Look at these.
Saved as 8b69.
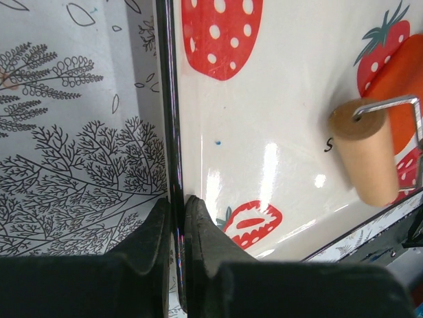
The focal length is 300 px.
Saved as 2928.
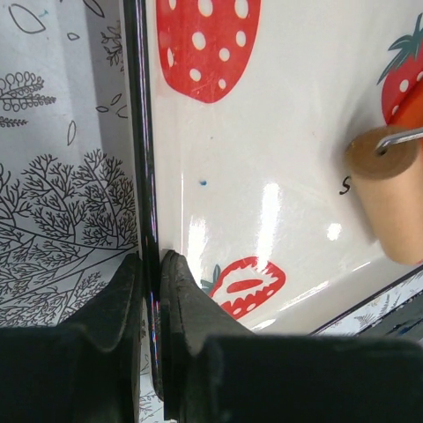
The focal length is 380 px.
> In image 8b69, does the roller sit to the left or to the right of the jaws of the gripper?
Right
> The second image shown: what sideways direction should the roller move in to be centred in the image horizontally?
Left
